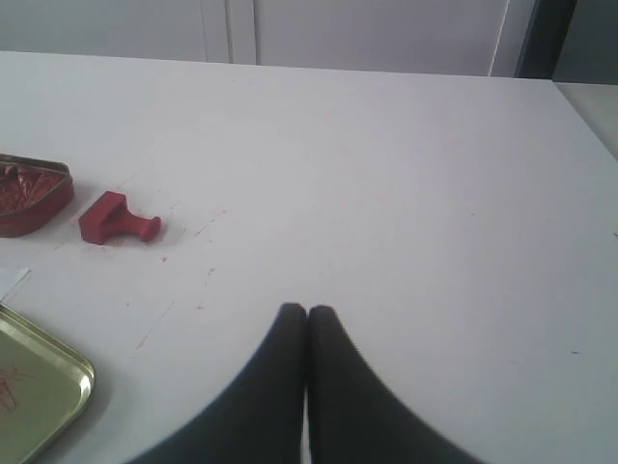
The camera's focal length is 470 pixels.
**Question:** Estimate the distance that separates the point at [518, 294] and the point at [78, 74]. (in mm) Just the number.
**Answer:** 642

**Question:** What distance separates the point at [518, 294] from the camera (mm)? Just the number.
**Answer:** 349

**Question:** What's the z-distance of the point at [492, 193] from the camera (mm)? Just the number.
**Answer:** 452

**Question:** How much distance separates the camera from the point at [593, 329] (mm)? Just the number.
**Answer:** 325

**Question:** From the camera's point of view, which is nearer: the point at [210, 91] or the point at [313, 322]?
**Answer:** point at [313, 322]

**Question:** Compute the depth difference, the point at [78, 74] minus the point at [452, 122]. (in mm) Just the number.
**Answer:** 116

